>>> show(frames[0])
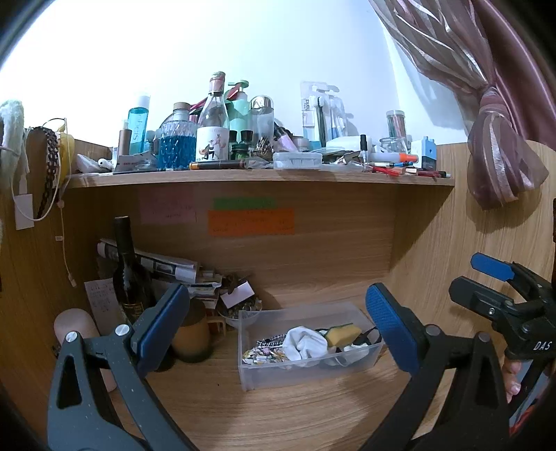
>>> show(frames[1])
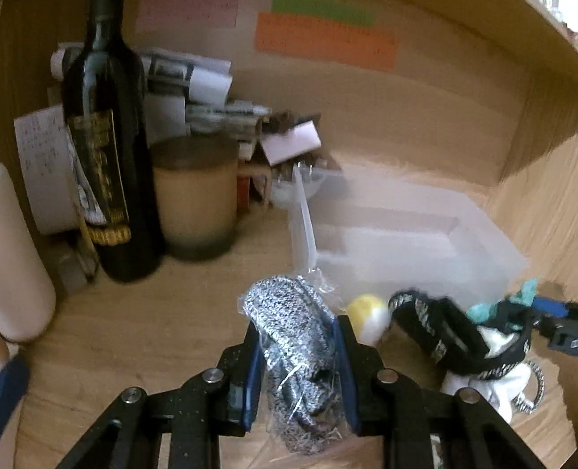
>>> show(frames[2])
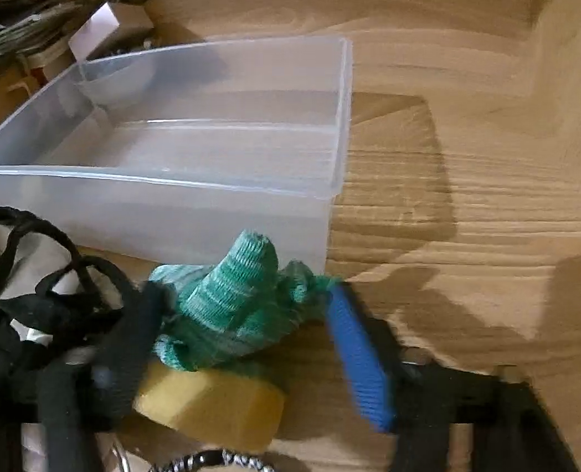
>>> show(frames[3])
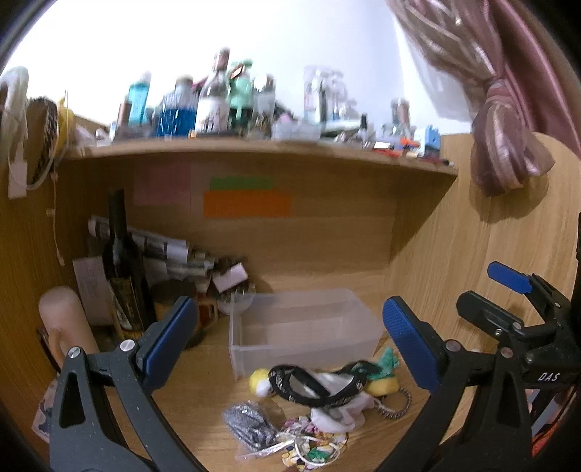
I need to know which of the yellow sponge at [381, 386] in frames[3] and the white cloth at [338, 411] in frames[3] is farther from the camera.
The yellow sponge.
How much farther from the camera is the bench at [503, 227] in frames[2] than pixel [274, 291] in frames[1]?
0.068 m.
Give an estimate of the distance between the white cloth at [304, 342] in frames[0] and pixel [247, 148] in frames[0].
Approximately 0.320 m.
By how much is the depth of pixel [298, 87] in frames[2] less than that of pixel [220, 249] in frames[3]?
0.264 m.
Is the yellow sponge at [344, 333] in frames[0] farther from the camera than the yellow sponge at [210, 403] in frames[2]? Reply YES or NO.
YES.
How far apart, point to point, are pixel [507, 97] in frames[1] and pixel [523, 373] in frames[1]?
Approximately 0.505 m.
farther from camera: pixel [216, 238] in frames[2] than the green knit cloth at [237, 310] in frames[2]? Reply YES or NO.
YES.
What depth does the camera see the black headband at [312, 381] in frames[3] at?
Approximately 0.224 m.
